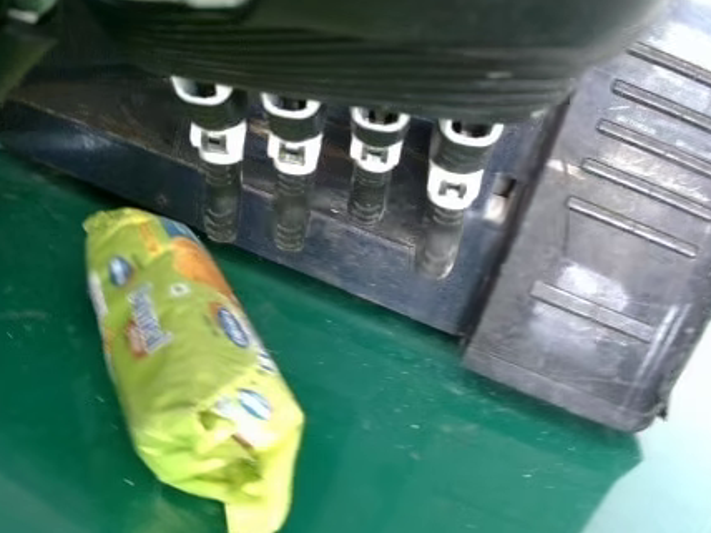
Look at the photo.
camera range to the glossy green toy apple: Not in frame.
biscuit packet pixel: (x=188, y=364)
